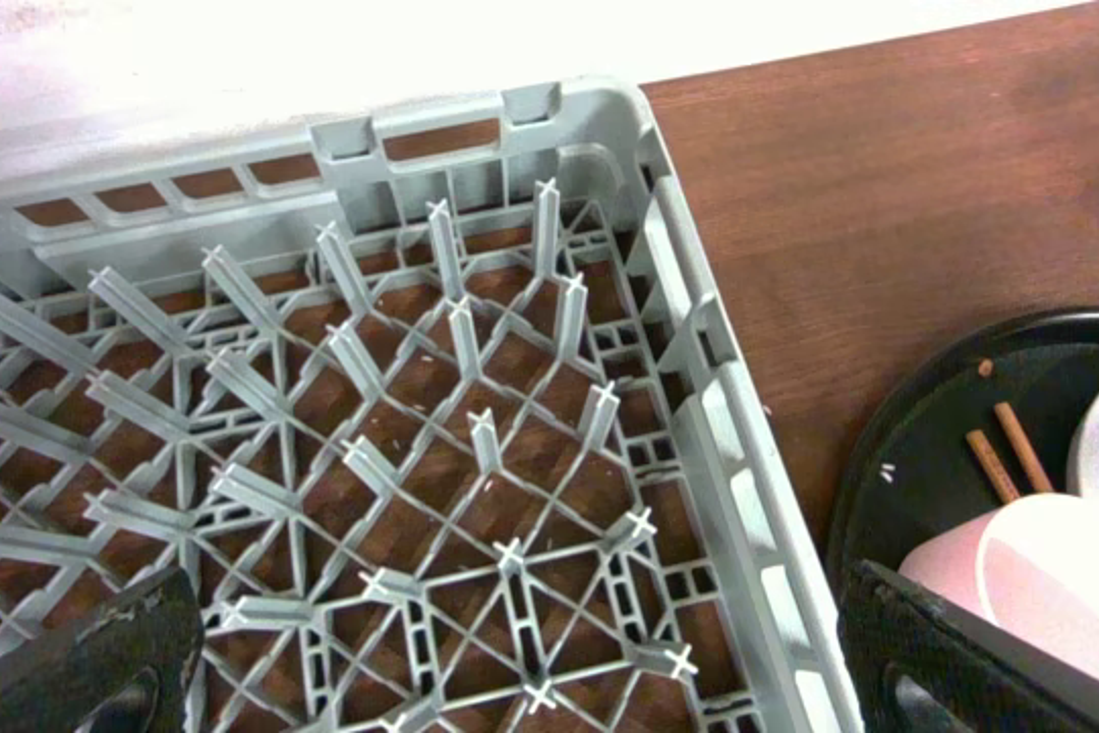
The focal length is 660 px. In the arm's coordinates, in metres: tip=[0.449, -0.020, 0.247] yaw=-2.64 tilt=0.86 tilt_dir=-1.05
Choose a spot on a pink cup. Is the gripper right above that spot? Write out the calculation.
Pink cup: at (1049, 567)
Spot straight below the gripper: (533, 636)
Offset right in the picture ≈ 0.207 m
Offset up in the picture ≈ 0.026 m
Picture right, in the arm's axes = (cos(yaw), sin(yaw)) = (cos(-2.64), sin(-2.64)) = (-0.877, -0.481)
Picture up, in the arm's axes = (-sin(yaw), cos(yaw)) = (0.481, -0.877)
Move = offset right · picture right + offset up · picture up = 0.207 · (-0.877, -0.481) + 0.026 · (0.481, -0.877) = (-0.169, -0.122) m
New position = tip + move = (0.449, -0.020) + (-0.169, -0.122) = (0.280, -0.142) m
Distance to move = √((-0.169)² + (-0.122)²) = 0.208 m
Lined up (within 0.02 m)? 0.208 ≥ 0.02, so no
